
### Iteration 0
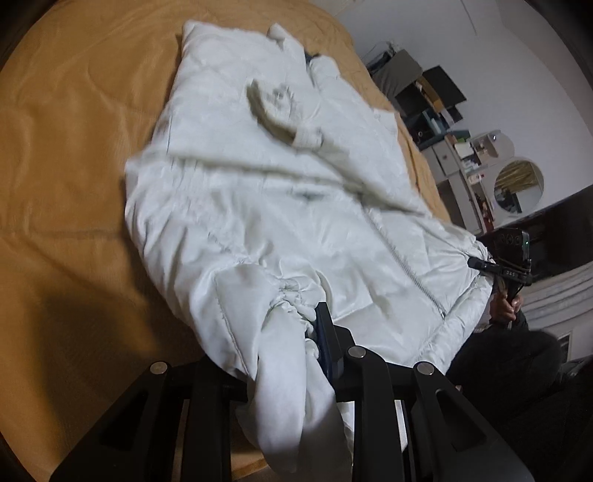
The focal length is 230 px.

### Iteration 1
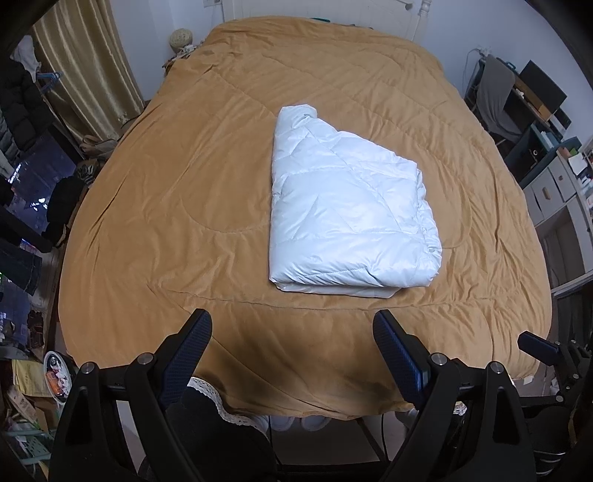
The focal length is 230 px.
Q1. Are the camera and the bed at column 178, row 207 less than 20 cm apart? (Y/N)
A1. N

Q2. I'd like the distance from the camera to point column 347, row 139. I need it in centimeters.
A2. about 42.7 cm

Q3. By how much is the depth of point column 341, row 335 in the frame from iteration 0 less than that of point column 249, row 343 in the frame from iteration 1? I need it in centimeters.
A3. 27.1 cm

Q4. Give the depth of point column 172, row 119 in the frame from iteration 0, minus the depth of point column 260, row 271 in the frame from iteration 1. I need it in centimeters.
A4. -27.8 cm

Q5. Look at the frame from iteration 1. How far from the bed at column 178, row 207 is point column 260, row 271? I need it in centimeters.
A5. about 25.0 cm

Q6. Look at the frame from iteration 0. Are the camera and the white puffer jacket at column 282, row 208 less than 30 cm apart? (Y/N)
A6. Y

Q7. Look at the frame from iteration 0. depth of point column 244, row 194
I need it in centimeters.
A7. about 17.2 cm

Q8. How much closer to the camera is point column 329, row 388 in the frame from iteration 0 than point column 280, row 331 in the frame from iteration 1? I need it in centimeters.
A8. 30.7 cm

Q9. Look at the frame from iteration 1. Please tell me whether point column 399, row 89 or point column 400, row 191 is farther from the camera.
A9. point column 399, row 89

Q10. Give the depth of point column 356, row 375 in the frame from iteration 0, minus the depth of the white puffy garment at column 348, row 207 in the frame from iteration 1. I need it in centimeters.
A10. -28.3 cm

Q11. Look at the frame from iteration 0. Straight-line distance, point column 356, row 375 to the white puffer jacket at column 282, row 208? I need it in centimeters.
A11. about 14.7 cm

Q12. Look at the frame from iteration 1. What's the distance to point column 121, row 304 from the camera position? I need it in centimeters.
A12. about 37.5 cm

